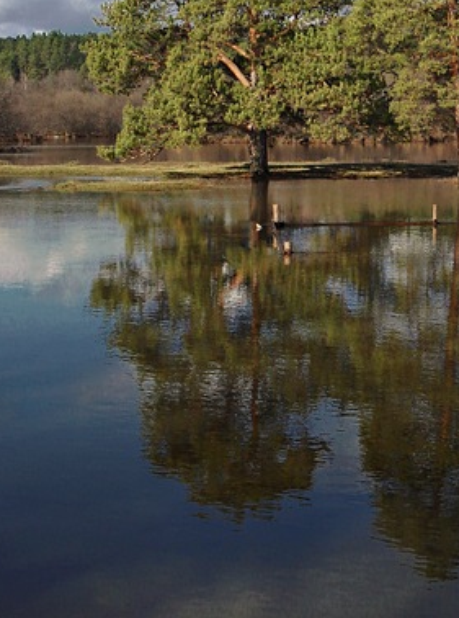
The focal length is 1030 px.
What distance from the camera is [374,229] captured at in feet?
116

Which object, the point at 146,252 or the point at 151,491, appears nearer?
the point at 151,491

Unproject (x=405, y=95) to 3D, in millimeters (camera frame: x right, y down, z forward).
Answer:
(9130, -11025, 52393)

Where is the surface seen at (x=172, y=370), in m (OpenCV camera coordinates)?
(-1.00, 1.07, 18.48)

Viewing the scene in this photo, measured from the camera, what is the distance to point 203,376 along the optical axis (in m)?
18.0

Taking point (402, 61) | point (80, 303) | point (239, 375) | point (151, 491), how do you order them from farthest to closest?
point (402, 61)
point (80, 303)
point (239, 375)
point (151, 491)

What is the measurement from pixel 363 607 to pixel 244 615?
1.17 metres

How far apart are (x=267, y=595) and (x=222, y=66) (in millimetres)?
49430

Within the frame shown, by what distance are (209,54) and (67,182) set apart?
10084 millimetres

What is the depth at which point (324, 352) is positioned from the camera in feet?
63.6

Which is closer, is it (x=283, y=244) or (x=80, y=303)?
(x=80, y=303)

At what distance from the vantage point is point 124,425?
15.5 m

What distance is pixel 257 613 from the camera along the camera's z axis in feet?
33.6

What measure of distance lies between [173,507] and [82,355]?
292 inches

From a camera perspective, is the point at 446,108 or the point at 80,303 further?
the point at 446,108

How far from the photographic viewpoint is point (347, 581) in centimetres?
1073

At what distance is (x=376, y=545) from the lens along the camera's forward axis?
37.6 ft

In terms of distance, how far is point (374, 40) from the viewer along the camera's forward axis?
54372mm

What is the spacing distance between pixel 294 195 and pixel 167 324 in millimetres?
26919

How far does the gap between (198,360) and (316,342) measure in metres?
2.50

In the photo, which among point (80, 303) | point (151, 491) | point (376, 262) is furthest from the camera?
point (376, 262)

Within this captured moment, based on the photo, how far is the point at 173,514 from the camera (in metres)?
12.4

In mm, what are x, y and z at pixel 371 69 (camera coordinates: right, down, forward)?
(7511, -12657, 53538)
